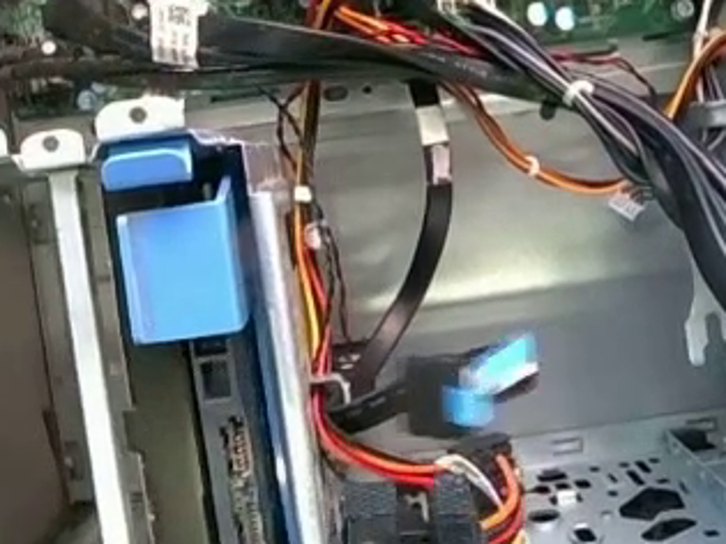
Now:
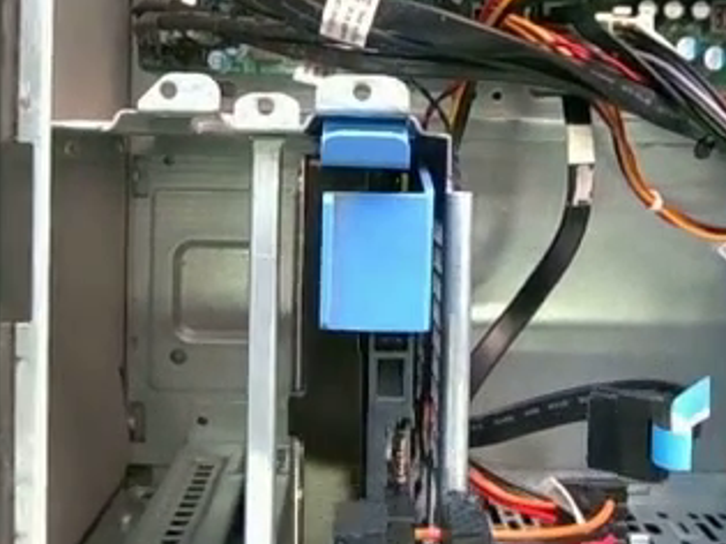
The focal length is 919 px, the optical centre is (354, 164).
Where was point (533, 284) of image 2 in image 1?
[417, 266]
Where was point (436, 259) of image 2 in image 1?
[250, 259]
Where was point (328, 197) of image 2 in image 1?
[121, 219]
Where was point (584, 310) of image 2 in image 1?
[489, 282]
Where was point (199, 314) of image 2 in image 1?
hidden
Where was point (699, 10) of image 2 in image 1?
out of view
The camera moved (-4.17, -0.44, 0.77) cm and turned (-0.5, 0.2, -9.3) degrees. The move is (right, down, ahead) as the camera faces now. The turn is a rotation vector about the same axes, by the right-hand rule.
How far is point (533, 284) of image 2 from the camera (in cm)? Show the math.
Match in image 1: (417, 266)
Lens distortion: small
Corrected for the turn = (417, 266) rotated by (0.5, -0.2, 9.3) degrees = (397, 266)
Disparity in x = 397 - 533 = -136 px
Pixels from centre = 397 - 354 = 43 px
Depth = (focal length · move right - pixels from centre · move ahead) / disparity = (919 · (-4.17) - 43 · 0.77) / (-136) = (-3832.23 - 33.11) / (-136) = -3865.34 / (-136) = 28.4 cm
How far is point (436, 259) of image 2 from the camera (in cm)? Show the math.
Match in image 1: (250, 259)
Lens distortion: small
Corrected for the turn = (250, 259) rotated by (0.5, -0.2, 9.3) degrees = (234, 233)
Disparity in x = 234 - 436 = -202 px
Pixels from centre = 234 - 354 = -120 px
Depth = (focal length · move right - pixels from centre · move ahead) / disparity = (919 · (-4.17) - (-120) · 0.77) / (-202) = (-3832.23 - (-92.4)) / (-202) = -3739.83 / (-202) = 18.5 cm
